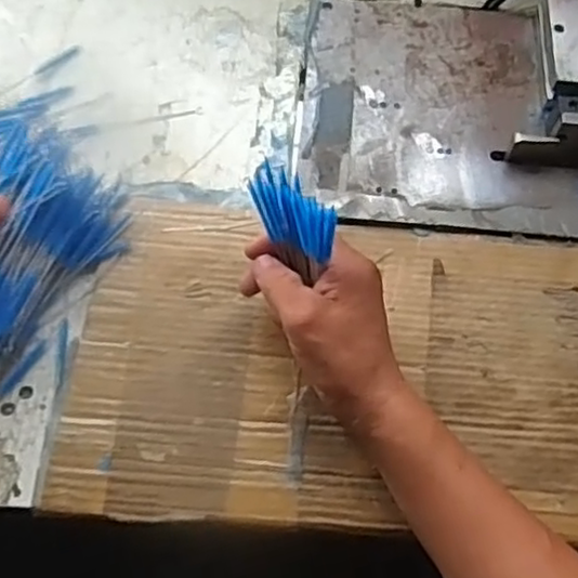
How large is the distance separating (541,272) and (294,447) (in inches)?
8.81

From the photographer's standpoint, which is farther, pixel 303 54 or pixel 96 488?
pixel 303 54

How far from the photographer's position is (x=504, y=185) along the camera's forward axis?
559mm

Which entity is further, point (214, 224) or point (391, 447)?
point (214, 224)

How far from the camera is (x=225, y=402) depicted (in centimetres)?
50.4

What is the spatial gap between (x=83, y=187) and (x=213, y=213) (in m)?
0.095

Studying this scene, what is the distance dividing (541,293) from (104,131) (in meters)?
0.370

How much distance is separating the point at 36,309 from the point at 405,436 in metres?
0.267

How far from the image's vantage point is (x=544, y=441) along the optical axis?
490 mm

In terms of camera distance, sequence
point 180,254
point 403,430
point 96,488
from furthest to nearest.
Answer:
point 180,254
point 96,488
point 403,430

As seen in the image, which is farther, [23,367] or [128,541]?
[128,541]

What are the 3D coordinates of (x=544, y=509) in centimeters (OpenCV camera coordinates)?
(16.4, 13.8, 46.8)

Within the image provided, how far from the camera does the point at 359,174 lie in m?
0.561

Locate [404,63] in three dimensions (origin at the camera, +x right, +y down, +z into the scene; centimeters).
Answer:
(10.1, -19.8, 60.6)

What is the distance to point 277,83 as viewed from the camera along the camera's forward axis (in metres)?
0.613

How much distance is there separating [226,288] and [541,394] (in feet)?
0.768

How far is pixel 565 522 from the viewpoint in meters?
0.462

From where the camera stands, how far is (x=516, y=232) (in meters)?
0.543

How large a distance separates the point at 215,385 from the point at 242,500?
77 millimetres

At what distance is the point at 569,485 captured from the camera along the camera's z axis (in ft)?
1.578

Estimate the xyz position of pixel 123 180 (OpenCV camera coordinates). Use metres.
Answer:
(-0.128, -0.087, 0.572)

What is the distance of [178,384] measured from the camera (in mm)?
510

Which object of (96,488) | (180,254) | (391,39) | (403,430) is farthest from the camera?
(391,39)
